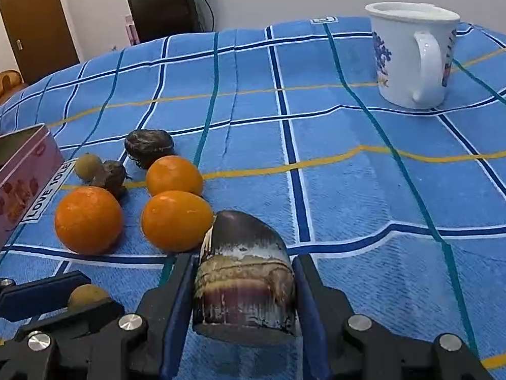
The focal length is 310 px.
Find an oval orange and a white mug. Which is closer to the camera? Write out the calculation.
Oval orange: pixel (177, 221), depth ≈ 16.5 cm
White mug: pixel (414, 36), depth ≈ 21.7 cm
Compare the depths: 16.5 < 21.7
Closer: oval orange
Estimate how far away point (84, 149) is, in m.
0.313
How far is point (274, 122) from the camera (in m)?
0.278
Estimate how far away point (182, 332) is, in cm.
8.6
